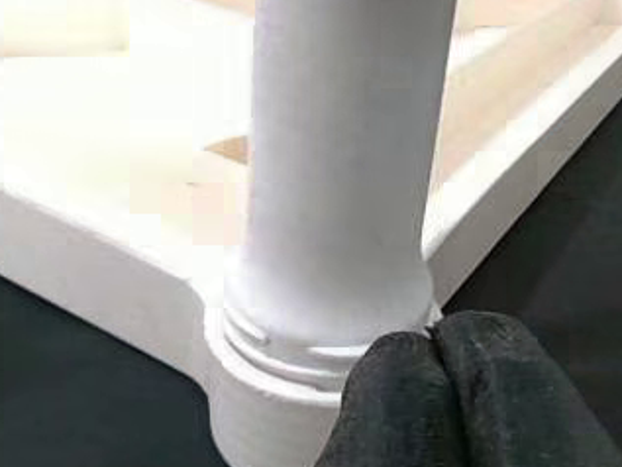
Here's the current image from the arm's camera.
Seen from the camera, of the spot at pixel (397, 420) and the spot at pixel (261, 59) the further one is the spot at pixel (261, 59).
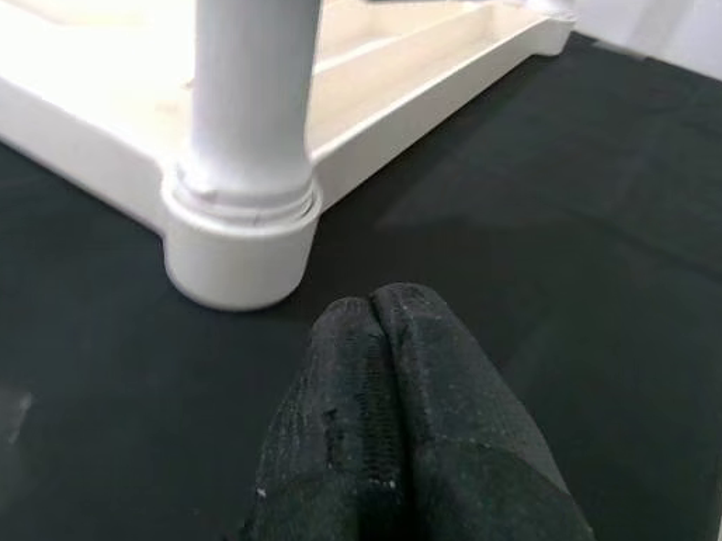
Seen from the camera, of the spot at pixel (608, 96) and the spot at pixel (673, 391) the further one is the spot at pixel (608, 96).
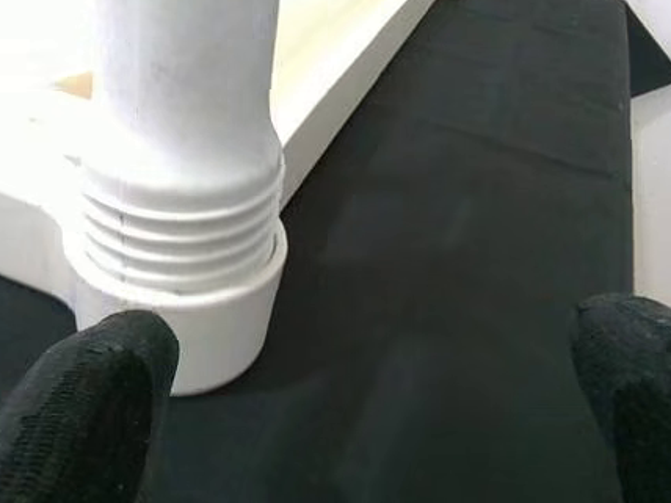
Seen from the camera, of the spot at pixel (77, 394) and the spot at pixel (339, 215) the further one is the spot at pixel (339, 215).
